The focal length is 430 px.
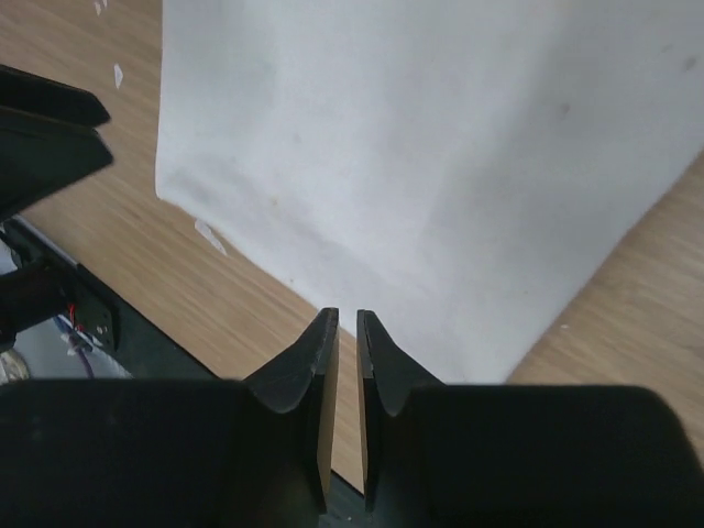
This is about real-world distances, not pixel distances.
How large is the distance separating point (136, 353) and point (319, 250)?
305 mm

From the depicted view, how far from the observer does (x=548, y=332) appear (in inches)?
8.04

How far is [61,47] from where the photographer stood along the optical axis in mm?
321

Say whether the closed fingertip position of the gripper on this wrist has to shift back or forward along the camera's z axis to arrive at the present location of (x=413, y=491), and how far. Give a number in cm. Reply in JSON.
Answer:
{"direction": "back", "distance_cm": 10.8}

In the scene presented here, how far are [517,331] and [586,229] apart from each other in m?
0.061

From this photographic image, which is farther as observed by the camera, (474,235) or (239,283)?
(239,283)

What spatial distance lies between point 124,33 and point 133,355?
32.1cm

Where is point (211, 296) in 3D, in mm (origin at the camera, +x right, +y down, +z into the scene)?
(-114, 26, 344)

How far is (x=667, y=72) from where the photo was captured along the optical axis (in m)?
0.144

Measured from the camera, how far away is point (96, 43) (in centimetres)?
29.7

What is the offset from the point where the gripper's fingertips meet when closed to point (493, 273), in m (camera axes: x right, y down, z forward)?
(0.070, -0.013, 0.058)

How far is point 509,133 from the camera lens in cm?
17.8

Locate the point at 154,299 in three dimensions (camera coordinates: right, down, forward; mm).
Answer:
(-184, 34, 397)

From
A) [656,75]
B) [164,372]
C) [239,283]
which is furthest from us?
[164,372]

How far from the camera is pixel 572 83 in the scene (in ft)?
0.523

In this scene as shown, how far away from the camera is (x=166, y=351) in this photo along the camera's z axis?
0.419 m

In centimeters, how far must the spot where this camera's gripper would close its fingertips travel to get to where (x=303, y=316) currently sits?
15.0

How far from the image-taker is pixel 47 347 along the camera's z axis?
0.601m

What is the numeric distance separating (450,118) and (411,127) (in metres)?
0.019

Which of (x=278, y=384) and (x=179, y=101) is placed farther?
(x=179, y=101)

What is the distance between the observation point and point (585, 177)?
170mm

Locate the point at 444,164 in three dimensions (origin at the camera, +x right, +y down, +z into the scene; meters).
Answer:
(0.042, -0.046, 0.198)

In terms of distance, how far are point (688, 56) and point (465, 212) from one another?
0.095 meters

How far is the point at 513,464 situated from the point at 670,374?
0.649 ft

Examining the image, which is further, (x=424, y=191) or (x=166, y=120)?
(x=166, y=120)

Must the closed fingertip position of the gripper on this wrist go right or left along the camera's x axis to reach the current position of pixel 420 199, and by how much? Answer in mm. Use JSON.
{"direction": "right", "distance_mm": 36}

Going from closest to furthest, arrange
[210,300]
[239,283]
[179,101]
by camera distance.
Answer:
1. [179,101]
2. [239,283]
3. [210,300]
